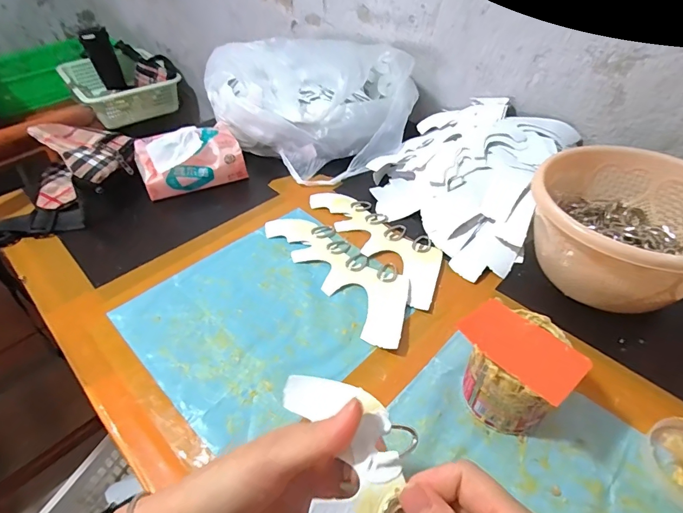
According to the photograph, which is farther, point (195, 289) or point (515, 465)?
point (195, 289)

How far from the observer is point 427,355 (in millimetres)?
369

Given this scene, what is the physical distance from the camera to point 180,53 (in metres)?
1.157

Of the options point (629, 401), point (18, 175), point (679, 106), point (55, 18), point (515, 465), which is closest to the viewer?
point (515, 465)

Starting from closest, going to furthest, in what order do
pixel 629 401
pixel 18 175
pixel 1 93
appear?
1. pixel 629 401
2. pixel 18 175
3. pixel 1 93

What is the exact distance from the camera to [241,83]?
0.580 metres

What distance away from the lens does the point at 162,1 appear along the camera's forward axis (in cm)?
113.2

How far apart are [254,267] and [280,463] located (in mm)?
273

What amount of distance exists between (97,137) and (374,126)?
1.251 ft

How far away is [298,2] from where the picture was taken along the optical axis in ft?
2.543

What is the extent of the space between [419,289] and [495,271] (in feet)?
0.290

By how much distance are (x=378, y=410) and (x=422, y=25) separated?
23.18 inches

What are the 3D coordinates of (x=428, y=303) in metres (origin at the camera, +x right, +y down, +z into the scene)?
(0.086, 0.047, 0.405)

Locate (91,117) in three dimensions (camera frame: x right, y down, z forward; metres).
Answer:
(-0.430, -0.238, 0.706)

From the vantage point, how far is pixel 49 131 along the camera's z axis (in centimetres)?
51.4

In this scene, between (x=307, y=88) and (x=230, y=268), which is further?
(x=307, y=88)

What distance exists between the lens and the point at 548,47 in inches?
20.08

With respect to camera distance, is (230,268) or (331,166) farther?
(331,166)

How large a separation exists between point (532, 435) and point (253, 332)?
25.2 centimetres

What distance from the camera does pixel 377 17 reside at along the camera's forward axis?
669mm

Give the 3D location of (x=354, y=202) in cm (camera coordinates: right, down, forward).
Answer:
(1.7, -7.0, 53.1)

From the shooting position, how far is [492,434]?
31.7cm

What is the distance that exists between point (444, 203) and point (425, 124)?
7.33 inches
